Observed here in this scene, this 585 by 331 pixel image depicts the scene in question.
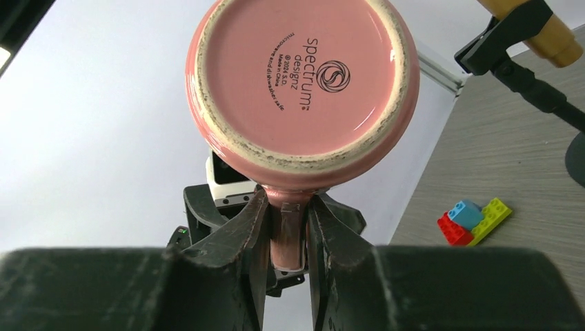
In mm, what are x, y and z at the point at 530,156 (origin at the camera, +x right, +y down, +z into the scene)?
(366, -16, 456)

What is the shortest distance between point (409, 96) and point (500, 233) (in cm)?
44.4

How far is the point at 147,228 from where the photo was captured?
666mm

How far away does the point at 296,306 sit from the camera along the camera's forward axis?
2.388ft

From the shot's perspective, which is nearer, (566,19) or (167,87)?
(566,19)

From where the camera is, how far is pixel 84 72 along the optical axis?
64.3cm

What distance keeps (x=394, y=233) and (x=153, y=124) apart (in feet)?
2.00

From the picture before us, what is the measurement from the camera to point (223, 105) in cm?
10.3

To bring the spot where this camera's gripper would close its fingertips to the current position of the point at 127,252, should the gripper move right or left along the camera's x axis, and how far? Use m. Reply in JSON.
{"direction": "left", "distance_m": 0.016}

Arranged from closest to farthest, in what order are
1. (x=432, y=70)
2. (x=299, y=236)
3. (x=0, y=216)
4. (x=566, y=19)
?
(x=299, y=236) < (x=566, y=19) < (x=0, y=216) < (x=432, y=70)

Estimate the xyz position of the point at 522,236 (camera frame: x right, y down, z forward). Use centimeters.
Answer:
(31.1, 9.5, 40.2)

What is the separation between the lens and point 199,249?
76 mm

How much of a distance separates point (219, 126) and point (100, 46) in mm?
726

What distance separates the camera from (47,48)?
24.80 inches

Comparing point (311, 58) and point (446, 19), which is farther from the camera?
point (446, 19)

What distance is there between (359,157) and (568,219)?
0.41 meters

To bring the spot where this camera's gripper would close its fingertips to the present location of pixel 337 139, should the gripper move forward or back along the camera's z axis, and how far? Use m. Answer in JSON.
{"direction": "back", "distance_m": 0.047}

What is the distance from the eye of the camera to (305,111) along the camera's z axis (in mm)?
104

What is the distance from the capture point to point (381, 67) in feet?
0.34

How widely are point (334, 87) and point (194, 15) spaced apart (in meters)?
0.71

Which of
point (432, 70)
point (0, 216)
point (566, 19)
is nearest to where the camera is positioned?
point (566, 19)

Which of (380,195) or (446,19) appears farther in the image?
(380,195)

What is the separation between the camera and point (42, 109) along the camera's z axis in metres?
0.62

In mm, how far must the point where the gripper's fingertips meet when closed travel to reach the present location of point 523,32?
307

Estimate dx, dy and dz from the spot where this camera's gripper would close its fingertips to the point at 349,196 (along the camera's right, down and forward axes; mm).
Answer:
(143, 59, 611)

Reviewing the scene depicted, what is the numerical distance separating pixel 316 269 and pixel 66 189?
743 mm

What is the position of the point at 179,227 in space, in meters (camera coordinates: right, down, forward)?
(-0.129, 0.069, 0.335)
